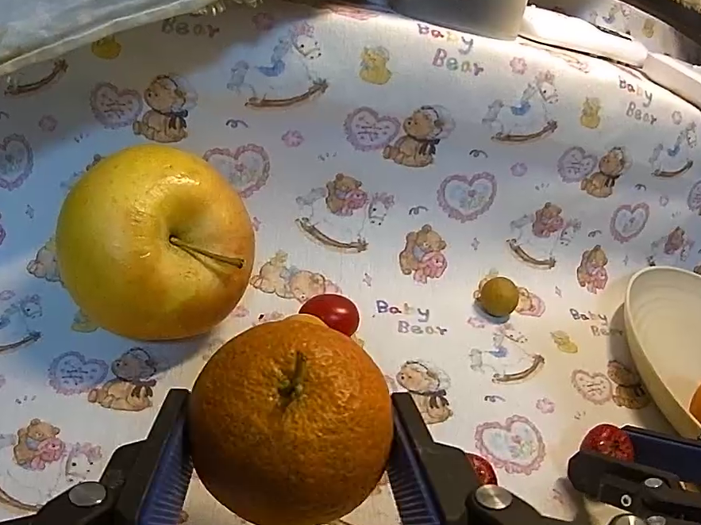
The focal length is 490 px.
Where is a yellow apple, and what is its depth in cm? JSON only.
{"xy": [155, 241], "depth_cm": 18.8}
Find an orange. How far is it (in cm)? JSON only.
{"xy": [292, 422], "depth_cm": 9.4}
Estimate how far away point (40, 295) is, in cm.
24.6
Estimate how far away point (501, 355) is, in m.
0.242
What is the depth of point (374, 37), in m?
0.213
